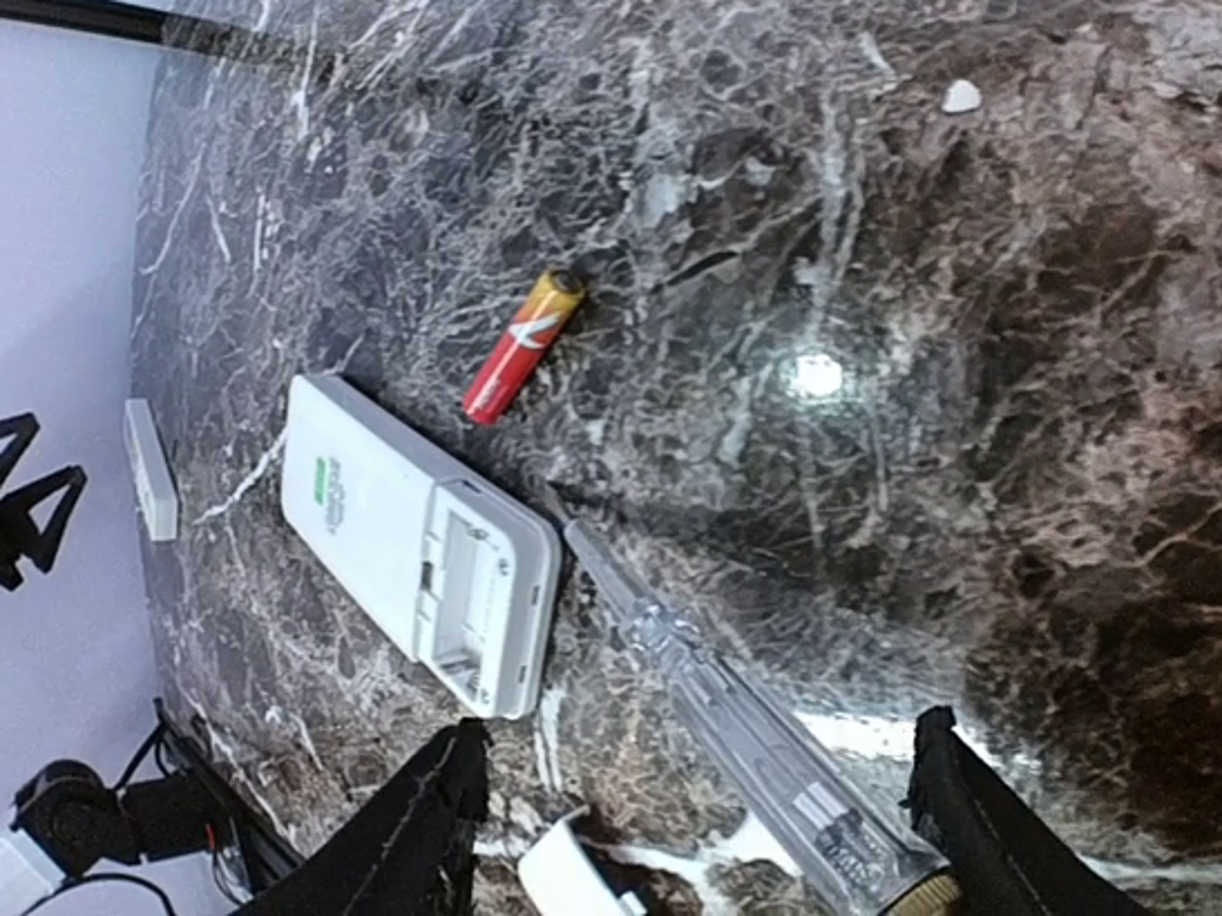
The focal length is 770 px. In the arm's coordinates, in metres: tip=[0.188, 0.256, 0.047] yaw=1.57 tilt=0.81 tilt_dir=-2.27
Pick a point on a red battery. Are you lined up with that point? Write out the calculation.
Red battery: pixel (559, 291)
Going straight down, the gripper lands at: (842, 685)
Offset right in the picture ≈ -0.062 m
Offset up in the picture ≈ 0.074 m
Picture right, in the arm's axes = (cos(yaw), sin(yaw)) = (cos(1.57), sin(1.57)) = (0.001, 1.000)
Picture up, in the arm's axes = (-sin(yaw), cos(yaw)) = (-1.000, 0.001)
Move = offset right × picture right + offset up × picture up = -0.062 × (0.001, 1.000) + 0.074 × (-1.000, 0.001) = (-0.074, -0.062) m
Target = tip + move = (0.188, 0.256) + (-0.074, -0.062) = (0.114, 0.194) m
Length of the move = √((-0.074)² + (-0.062)²) = 0.097 m
Lined up (within 0.02 m)? 0.097 ≥ 0.02, so no
